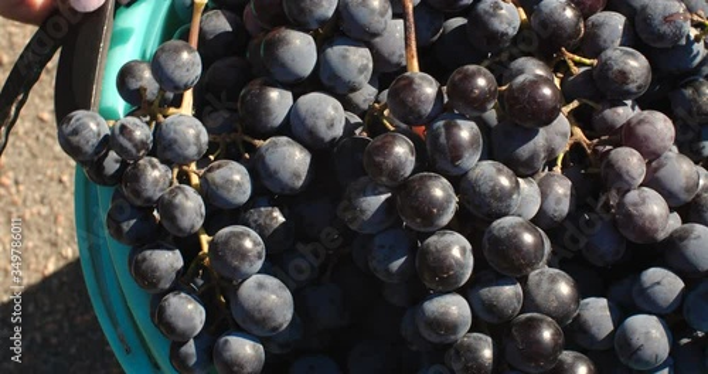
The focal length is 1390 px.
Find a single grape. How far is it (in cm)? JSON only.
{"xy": [262, 305], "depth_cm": 38.5}
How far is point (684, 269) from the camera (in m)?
0.39
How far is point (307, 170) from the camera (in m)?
0.39
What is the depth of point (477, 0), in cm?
40.7
